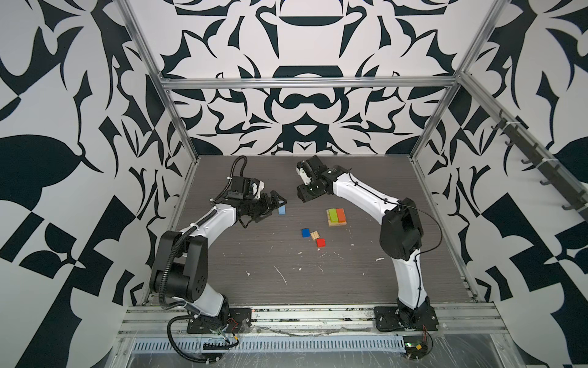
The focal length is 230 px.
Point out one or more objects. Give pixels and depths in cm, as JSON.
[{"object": "lime green wood block", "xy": [332, 212], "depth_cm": 99.2}, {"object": "small natural wood cube", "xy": [315, 235], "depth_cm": 93.5}, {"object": "dark blue wood cube", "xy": [306, 233], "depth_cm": 94.3}]
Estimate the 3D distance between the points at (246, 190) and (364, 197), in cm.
37.2
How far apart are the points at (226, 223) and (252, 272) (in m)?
0.327
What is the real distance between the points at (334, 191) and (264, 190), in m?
0.309
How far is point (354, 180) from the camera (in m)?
0.646
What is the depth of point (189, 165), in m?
1.264
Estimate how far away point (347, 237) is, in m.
0.946
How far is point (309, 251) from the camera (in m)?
0.906
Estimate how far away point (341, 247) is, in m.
0.914
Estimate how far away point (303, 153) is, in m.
1.264
